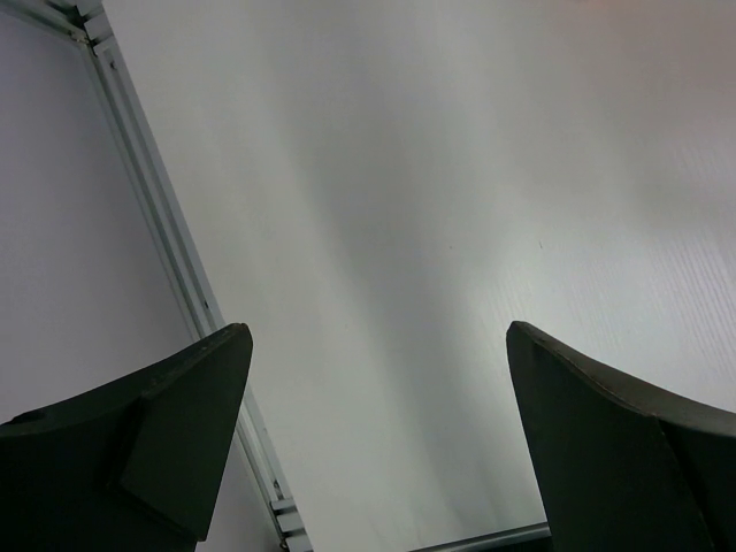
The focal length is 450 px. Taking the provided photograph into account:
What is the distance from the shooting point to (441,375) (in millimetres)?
469

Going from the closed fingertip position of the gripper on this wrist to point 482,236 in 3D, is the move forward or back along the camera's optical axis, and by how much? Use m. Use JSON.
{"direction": "forward", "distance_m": 0.296}

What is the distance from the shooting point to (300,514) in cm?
52.1

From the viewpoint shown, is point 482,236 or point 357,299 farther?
point 357,299

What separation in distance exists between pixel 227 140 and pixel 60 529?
1.562 ft

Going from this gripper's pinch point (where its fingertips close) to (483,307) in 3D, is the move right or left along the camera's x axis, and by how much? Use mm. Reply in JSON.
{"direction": "right", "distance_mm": 109}

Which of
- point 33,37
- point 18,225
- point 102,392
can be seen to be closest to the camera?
point 102,392

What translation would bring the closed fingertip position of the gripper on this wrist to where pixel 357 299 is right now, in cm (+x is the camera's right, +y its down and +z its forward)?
(-1.9, 0.5, 32.9)

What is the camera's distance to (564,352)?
110mm

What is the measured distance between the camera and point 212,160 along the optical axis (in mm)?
495

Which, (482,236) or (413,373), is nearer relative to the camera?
(482,236)

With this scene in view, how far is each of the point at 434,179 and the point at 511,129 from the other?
0.284ft

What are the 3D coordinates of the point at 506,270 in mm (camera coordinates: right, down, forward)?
(131, -6, 444)

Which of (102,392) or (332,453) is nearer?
(102,392)

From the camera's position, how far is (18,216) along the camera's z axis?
1.299ft

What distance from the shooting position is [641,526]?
0.240 ft

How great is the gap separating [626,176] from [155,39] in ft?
1.678

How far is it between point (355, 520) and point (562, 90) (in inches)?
19.71

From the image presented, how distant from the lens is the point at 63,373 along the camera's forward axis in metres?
0.386

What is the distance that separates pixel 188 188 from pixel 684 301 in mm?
522

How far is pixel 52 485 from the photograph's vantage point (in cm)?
6.1

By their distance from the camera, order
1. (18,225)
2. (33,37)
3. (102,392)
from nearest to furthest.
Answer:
(102,392), (18,225), (33,37)

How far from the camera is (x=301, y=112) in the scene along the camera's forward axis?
0.469m

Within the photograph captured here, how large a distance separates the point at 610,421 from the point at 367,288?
397 mm

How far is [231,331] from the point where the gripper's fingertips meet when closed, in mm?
46

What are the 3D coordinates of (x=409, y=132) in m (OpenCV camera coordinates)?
(0.036, -0.144, 0.449)

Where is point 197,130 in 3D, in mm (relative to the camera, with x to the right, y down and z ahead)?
(-196, -162, 495)
